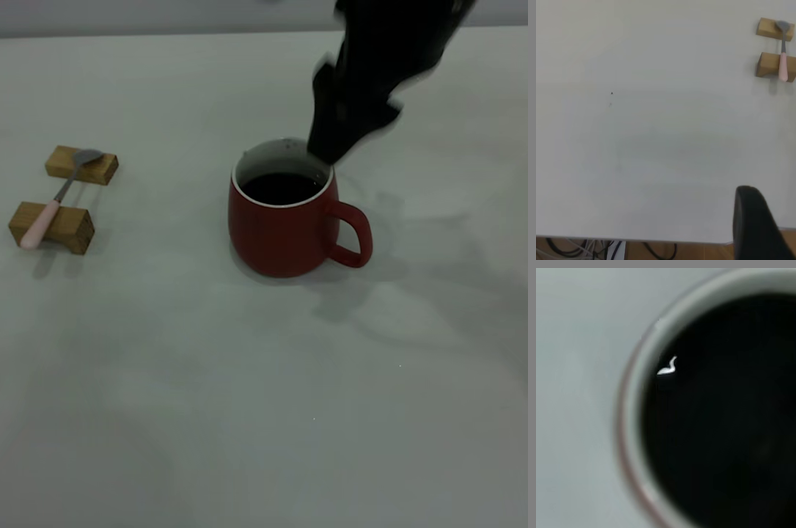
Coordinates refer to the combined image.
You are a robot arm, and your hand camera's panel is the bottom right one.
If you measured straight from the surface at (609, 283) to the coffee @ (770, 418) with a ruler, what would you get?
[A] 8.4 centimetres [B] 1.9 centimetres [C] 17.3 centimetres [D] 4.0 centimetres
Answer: A
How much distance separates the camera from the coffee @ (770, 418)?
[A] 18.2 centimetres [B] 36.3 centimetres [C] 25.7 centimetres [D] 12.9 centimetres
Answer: C
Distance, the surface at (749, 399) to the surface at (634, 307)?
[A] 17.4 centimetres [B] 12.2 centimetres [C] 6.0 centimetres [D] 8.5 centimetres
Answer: C
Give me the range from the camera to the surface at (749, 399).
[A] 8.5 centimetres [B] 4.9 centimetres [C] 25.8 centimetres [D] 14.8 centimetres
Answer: C
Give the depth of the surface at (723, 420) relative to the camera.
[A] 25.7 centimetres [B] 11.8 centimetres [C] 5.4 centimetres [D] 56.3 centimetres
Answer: A
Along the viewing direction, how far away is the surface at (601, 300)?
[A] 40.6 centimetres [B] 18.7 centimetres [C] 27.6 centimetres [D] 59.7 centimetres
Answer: C
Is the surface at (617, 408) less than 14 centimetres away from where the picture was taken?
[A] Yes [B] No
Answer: B
